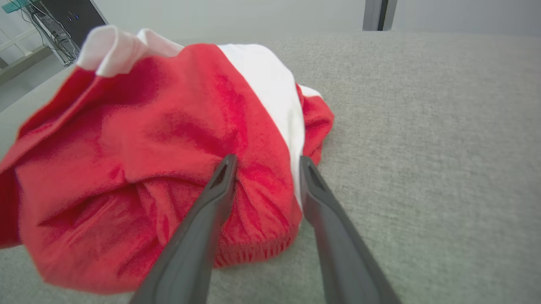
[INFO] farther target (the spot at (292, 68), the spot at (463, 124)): the spot at (292, 68)
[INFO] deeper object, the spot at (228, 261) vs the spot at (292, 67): the spot at (292, 67)
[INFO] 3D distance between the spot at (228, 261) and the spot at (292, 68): 17.8 cm
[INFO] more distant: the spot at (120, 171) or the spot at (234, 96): the spot at (234, 96)
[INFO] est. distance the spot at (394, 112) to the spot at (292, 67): 10.7 cm
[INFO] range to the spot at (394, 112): 14.0 cm
